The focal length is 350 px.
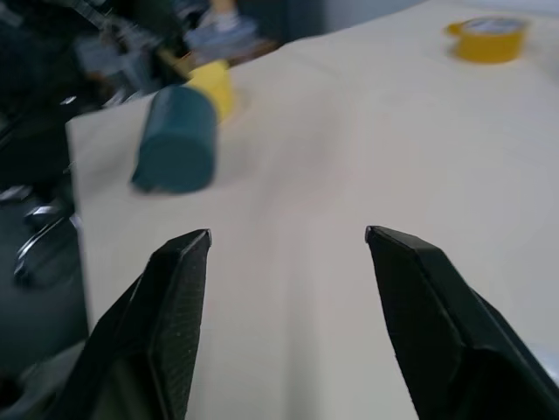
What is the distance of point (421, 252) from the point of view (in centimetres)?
7.4

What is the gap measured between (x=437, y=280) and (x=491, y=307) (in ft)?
0.03

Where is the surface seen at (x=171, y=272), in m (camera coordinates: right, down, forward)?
(-0.021, 0.013, 0.071)

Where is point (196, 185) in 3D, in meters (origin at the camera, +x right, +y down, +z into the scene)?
(-0.078, -0.024, 0.344)

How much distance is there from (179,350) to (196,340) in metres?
0.01

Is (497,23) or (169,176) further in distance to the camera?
(497,23)

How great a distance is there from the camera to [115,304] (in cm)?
6.6

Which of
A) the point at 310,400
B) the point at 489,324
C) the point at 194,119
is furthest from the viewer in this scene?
the point at 194,119

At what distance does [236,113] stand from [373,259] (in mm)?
403

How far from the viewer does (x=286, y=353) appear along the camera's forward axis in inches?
8.11

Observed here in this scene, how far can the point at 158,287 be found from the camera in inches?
2.64

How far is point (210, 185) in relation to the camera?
1.182 ft

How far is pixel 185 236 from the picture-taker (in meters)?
0.09

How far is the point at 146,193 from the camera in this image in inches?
14.37

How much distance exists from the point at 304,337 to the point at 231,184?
19.0cm

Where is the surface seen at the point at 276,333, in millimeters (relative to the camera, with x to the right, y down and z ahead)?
(1, 78, 217)

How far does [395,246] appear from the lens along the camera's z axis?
0.271 ft

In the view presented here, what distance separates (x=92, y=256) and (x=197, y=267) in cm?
26.1

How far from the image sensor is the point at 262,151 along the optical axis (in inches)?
15.44

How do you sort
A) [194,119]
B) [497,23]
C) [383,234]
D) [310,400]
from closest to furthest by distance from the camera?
[383,234] → [310,400] → [194,119] → [497,23]

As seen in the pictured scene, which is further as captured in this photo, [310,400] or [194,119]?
[194,119]

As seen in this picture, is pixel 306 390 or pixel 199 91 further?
pixel 199 91
